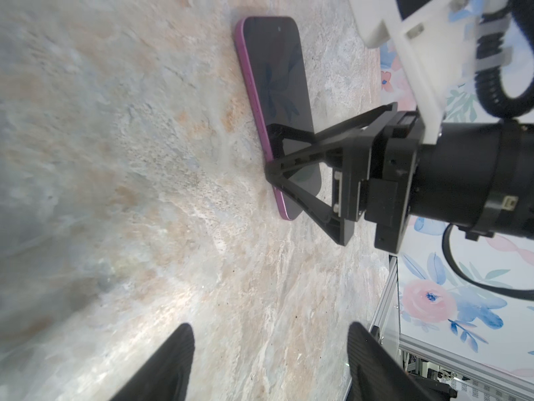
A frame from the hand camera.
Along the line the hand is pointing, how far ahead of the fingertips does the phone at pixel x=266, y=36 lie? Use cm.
13.3 centimetres.
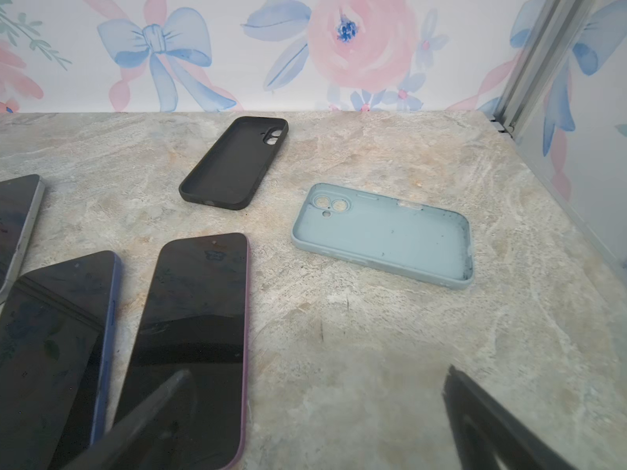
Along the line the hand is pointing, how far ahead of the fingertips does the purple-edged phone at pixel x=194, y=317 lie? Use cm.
7.5 centimetres.
